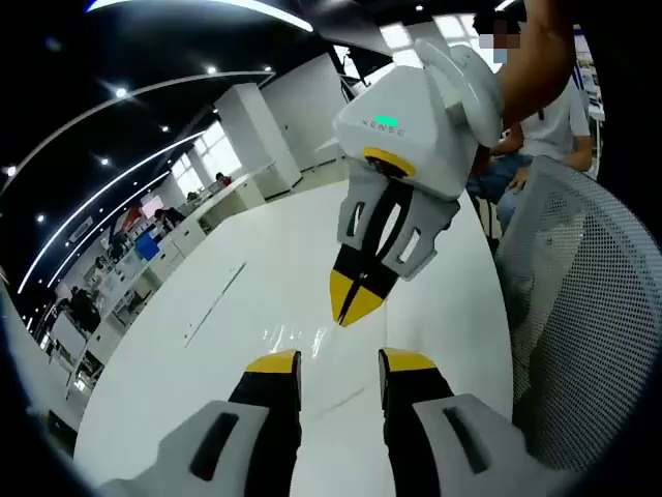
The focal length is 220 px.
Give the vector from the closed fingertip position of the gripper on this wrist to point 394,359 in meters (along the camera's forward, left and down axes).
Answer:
(-0.029, -0.031, 0.003)

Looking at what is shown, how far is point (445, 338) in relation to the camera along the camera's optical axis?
8.57 inches

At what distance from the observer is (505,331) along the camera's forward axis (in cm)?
18.2

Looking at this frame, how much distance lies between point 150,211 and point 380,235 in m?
7.108

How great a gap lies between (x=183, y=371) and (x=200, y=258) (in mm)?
618

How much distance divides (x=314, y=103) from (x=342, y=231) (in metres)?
4.966

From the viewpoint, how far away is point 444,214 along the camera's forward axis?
0.129 m

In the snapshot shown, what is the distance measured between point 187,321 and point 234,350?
25.1 cm

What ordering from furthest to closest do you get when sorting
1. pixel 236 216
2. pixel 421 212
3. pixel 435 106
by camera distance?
pixel 236 216 → pixel 421 212 → pixel 435 106

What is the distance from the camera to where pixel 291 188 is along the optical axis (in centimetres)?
425.2

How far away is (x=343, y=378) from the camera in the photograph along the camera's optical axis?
0.228m

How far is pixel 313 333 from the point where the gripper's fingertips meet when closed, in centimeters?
19.3

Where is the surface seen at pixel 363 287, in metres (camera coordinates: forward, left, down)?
(0.165, -0.021, 0.029)

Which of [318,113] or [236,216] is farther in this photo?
[318,113]

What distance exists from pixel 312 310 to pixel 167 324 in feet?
1.675

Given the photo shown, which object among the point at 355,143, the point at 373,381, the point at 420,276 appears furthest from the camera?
the point at 420,276

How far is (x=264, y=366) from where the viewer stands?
0.295ft

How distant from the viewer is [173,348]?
0.384 m

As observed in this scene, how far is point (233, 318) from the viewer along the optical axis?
1.315 feet

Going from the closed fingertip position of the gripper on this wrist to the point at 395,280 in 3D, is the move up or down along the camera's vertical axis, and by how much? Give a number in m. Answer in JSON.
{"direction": "up", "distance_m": 0.028}

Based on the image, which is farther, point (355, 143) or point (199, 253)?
point (199, 253)

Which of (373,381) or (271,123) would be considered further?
(271,123)

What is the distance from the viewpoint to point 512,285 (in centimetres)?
21.5

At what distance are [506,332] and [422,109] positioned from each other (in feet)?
0.803

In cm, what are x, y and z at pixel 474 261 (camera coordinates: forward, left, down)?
(28.3, -20.7, 1.7)

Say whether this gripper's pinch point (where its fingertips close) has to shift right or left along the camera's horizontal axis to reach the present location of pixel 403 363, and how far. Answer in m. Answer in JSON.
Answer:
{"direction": "right", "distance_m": 0.034}

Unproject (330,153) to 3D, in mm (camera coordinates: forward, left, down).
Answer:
(4609, 135, -2162)
